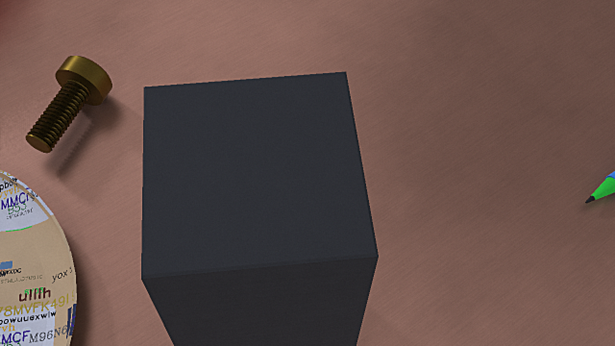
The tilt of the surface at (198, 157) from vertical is 90°.
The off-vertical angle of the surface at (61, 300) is 62°.
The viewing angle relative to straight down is 31°.
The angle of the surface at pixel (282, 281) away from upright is 0°.
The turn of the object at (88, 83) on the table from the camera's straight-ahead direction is 21°.
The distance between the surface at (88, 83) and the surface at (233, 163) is 22.0 cm.
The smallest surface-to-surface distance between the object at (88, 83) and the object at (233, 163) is 11.2 cm.
